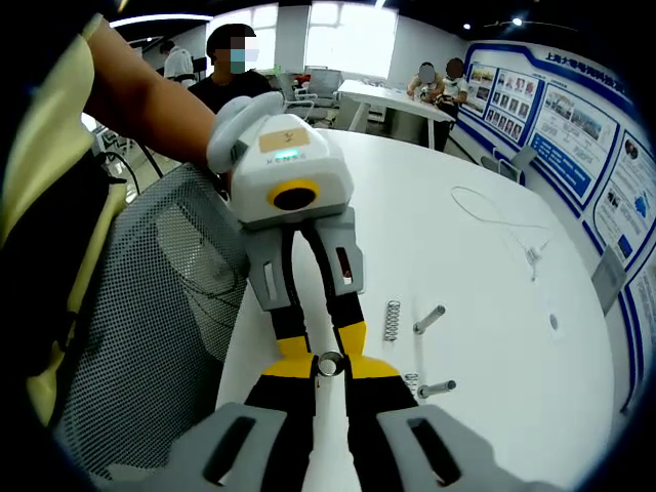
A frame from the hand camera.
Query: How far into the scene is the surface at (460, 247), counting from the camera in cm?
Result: Close to 36 cm.
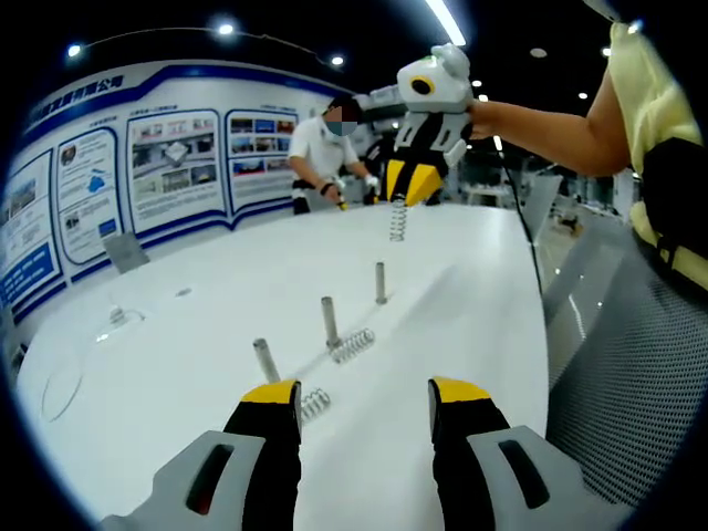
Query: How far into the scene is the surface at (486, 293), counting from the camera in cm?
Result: Close to 33 cm.
